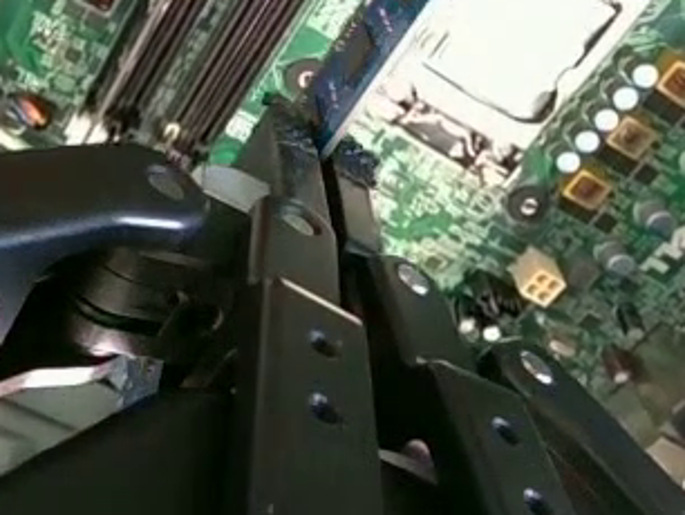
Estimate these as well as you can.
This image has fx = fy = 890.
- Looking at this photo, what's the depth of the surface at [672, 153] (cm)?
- The camera is 25.6 centimeters from the surface at [672, 153].
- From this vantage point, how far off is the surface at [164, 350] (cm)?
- Somewhere near 11.0 centimeters.
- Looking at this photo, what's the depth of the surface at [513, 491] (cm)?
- 8.6 centimeters or so.
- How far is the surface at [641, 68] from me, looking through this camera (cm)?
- Looks like 23.2 centimeters.
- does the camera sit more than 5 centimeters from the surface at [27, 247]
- Yes.
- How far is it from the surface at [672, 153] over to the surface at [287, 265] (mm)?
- Around 178 millimeters, point to point.
